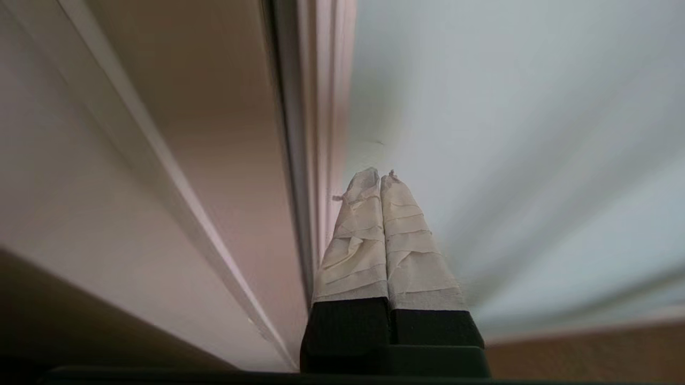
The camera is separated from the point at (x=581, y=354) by 0.98 meters.
